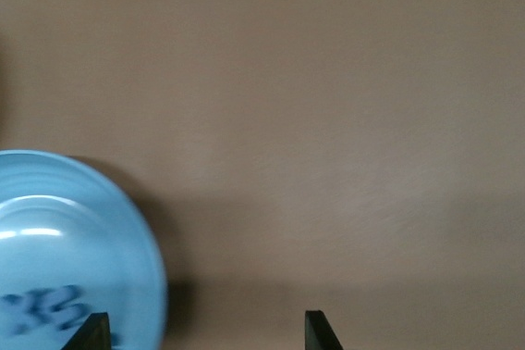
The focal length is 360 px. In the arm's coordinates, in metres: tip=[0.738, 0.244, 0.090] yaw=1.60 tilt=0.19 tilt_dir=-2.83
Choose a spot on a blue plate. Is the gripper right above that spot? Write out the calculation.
Blue plate: at (42, 244)
Where the gripper would land: (221, 281)
Gap right in the picture: about -0.127 m
Gap up in the picture: about 0.028 m
Picture right, in the arm's axes = (cos(yaw), sin(yaw)) = (cos(1.60), sin(1.60)) = (-0.029, 1.000)
Picture up, in the arm's axes = (-sin(yaw), cos(yaw)) = (-1.000, -0.029)
Move = gap right * picture right + gap up * picture up = -0.127 * (-0.029, 1.000) + 0.028 * (-1.000, -0.029) = (-0.024, -0.128) m
Target = tip + move = (0.738, 0.244) + (-0.024, -0.128) = (0.714, 0.116) m
Length of the move = sqrt((-0.024)^2 + (-0.128)^2) = 0.130 m
Lined up (within 0.02 m)? 0.130 >= 0.02, so no
